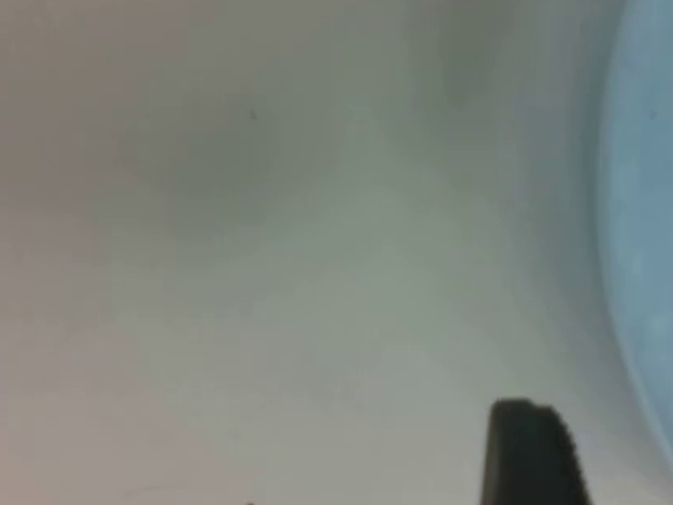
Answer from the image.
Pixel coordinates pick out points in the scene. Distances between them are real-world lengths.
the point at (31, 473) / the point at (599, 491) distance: 8.7cm
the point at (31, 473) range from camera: 13.9cm
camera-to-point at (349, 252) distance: 14.5cm
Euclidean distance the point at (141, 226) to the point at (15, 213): 1.7cm
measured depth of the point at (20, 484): 13.9cm
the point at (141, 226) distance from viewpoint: 13.9cm
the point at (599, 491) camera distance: 15.7cm
